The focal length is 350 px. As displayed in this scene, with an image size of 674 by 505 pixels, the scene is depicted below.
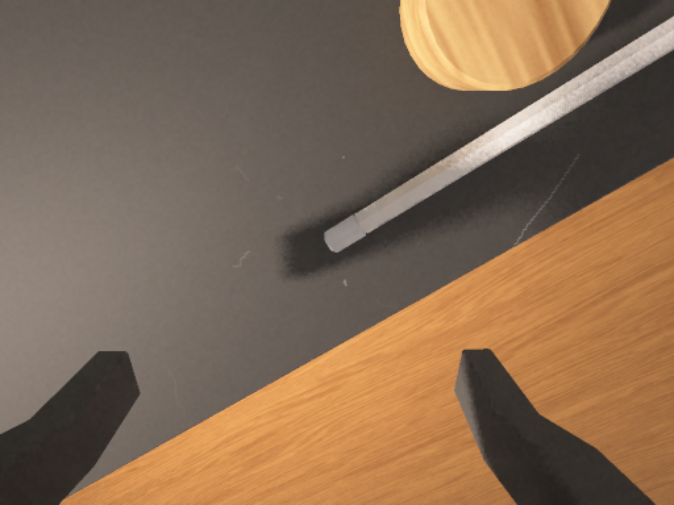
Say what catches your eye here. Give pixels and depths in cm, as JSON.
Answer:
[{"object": "pencil", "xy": [506, 134], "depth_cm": 11.5}]

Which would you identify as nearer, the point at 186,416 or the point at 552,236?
the point at 186,416

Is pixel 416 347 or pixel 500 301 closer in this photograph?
pixel 500 301

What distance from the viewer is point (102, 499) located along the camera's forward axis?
122.1cm

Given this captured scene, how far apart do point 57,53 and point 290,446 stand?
48.41 inches

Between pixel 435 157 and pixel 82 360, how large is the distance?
0.182 m

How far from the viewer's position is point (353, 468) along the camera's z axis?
1.178m

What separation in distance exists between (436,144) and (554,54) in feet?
0.138

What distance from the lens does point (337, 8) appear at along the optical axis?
0.350ft

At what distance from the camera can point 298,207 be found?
133mm

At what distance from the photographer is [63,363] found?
0.164 metres

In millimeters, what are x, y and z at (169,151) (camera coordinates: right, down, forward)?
(-60, -36, 124)

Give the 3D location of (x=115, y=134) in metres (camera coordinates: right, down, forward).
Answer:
(-0.078, -0.041, 0.121)

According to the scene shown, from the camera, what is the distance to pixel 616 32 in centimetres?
11.1

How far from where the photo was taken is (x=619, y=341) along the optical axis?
37.98 inches

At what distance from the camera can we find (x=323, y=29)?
0.109 metres

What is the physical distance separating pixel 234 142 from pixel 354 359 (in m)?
0.921
